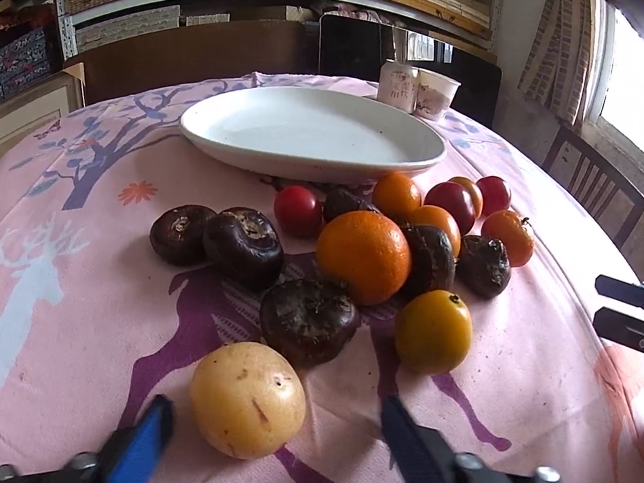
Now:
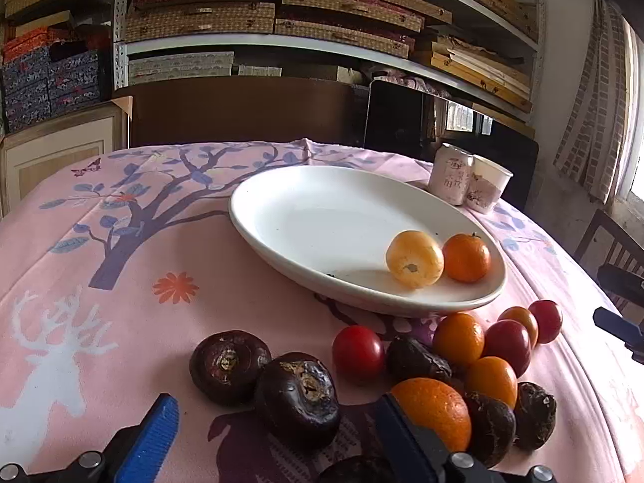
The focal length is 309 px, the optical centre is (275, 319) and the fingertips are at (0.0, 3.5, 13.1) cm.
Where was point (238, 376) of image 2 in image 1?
[189, 233]
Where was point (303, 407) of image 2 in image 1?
[245, 241]
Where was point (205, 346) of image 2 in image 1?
[161, 218]
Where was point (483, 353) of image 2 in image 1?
[422, 205]
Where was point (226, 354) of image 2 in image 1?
[179, 221]
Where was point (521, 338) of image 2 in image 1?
[462, 196]
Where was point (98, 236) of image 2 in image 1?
[66, 174]
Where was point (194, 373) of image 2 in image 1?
[153, 242]
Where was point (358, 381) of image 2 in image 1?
[300, 233]
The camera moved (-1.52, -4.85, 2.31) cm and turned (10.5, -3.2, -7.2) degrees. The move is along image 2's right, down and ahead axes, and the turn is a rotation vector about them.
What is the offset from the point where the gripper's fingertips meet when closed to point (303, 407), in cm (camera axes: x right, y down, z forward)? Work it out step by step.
Same point in image 1: (245, 241)
Lens distortion: small
Corrected for the turn = (245, 241) rotated by (-10.5, 3.2, 7.2) degrees = (269, 297)
Disparity in y = 297 − 407 = -110 px
Pixels from centre = 297 − 319 = -22 px
Depth = (focal length × move down − pixels from centre × move ahead) ÷ disparity = (309 × (-4.85) − (-22) × 2.31) ÷ (-110) = (-1498.65 − (-50.82)) ÷ (-110) = -1447.83 ÷ (-110) = 13.2 cm
Right of the camera = (x − centre x) × depth ÷ focal length = (303 − 275) × 13.2 ÷ 309 = 1.2 cm
Down from the camera = (y − centre y) × depth ÷ focal length = (407 − 319) × 13.2 ÷ 309 = 3.8 cm
From the fingertips = (right, down, depth) − fingertips = (1.2, 3.8, 13.2) − (0.0, 3.5, 13.1) = (1.2, 0.3, 0.1) cm
Is that point where the fingertips would close? yes
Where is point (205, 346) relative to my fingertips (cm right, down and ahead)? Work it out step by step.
Same point in image 1: (161, 218)
Lens distortion: too large to triangulate
Depth ≈ 15.3 cm
Right of the camera = (x − centre x) × depth ÷ focal length = (205 − 275) × 15.3 ÷ 309 = -3.5 cm
Down from the camera = (y − centre y) × depth ÷ focal length = (346 − 319) × 15.3 ÷ 309 = 1.3 cm
From the fingertips = (right, down, depth) − fingertips = (-3.5, 1.3, 15.3) − (0.0, 3.5, 13.1) = (-3.5, -2.2, 2.2) cm
Is that point where the fingertips would close? no
